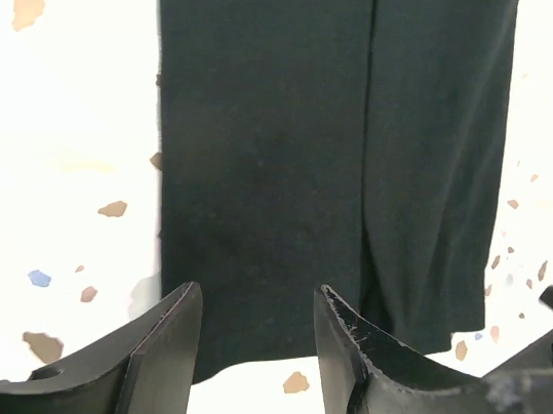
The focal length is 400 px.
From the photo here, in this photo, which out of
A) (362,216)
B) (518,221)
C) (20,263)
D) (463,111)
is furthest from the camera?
(518,221)

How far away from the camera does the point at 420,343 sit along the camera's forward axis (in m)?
0.25

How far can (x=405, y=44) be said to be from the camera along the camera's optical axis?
0.789ft

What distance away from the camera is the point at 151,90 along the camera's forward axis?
0.18 meters

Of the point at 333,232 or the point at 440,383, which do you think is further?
the point at 333,232

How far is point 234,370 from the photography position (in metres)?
0.21

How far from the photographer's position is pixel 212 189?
0.20 metres

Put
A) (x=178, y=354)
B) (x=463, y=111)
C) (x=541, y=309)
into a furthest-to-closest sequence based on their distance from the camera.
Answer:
(x=541, y=309) → (x=463, y=111) → (x=178, y=354)

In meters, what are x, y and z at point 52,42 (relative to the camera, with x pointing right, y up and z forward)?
(-0.089, 0.065, 0.161)

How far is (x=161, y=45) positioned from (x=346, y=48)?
0.328 feet

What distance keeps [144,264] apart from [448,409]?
0.544ft

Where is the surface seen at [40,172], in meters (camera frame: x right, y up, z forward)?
(-0.097, 0.014, 0.163)

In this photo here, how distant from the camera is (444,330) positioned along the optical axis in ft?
0.86

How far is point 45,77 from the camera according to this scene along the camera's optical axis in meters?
0.16

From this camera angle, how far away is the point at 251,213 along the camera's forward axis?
0.21 metres

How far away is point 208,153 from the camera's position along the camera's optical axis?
7.65 inches

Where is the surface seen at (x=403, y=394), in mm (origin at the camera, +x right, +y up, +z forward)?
(15, -23, 47)

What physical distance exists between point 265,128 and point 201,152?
0.116ft

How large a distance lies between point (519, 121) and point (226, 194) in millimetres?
241

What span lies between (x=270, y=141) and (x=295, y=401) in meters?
0.15

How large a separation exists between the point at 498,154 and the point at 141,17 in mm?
256

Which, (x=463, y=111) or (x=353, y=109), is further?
(x=463, y=111)
